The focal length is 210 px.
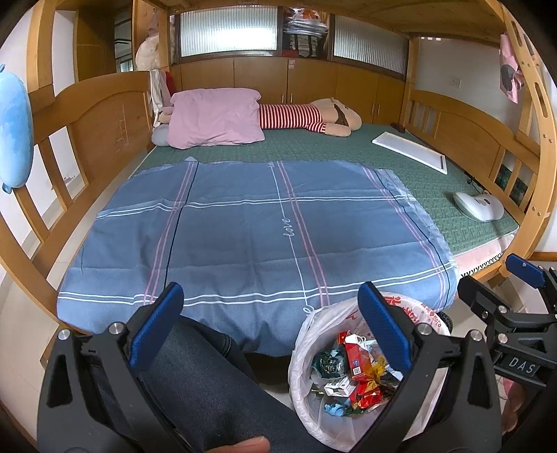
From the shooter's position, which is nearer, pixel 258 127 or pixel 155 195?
pixel 155 195

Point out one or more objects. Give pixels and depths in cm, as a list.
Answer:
- blue sheet (258,230): 52.7 cm

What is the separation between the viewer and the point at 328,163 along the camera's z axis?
0.826m

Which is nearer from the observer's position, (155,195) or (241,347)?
(241,347)

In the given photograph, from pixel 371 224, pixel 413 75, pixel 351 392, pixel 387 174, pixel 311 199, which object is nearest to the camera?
pixel 351 392

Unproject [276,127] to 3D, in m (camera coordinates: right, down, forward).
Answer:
(0.038, -0.569, 1.178)

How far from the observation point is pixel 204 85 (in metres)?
1.256

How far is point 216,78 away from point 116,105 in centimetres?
85.0

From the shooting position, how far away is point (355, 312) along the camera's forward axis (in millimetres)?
343

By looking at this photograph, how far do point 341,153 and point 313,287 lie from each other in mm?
747

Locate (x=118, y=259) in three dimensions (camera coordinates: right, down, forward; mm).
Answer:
(-377, 87, 430)

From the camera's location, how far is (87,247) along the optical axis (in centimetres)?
45.0

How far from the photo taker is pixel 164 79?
1.024 meters

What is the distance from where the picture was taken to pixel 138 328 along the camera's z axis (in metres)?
0.066

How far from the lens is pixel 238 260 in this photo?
0.453 m

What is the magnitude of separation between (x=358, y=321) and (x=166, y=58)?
173.3cm

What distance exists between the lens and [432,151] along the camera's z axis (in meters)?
1.141

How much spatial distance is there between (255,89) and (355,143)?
0.820 m
